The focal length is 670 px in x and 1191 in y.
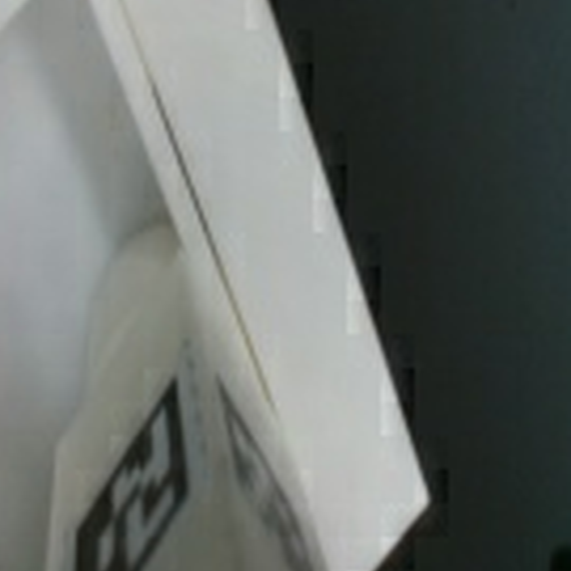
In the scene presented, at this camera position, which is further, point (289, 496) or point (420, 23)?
point (420, 23)

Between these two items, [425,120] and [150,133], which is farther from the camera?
[425,120]

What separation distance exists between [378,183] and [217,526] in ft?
0.31

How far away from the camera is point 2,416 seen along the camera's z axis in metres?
0.14

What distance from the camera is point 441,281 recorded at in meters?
0.17

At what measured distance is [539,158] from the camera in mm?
166

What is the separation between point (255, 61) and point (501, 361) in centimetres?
9.0

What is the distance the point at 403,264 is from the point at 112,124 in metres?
0.07

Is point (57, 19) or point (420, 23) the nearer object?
point (57, 19)

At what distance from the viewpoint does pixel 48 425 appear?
0.14 m

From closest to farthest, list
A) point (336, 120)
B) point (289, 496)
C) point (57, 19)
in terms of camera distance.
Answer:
point (289, 496), point (57, 19), point (336, 120)

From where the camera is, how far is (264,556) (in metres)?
0.07

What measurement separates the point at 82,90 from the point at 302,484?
6.3 centimetres

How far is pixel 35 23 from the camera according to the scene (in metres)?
0.13

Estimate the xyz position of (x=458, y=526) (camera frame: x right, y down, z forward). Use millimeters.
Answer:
(45, 35, 180)

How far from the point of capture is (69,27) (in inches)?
5.13

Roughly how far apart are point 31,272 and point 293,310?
0.187 ft

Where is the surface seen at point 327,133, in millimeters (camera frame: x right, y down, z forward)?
(9, -19, 151)

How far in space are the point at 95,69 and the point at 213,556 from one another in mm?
81

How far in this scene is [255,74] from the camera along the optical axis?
4.47 inches

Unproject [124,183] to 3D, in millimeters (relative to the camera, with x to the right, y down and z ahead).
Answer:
(-34, -12, 139)

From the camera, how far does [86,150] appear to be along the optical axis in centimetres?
13.5

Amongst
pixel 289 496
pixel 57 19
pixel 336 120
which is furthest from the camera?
pixel 336 120
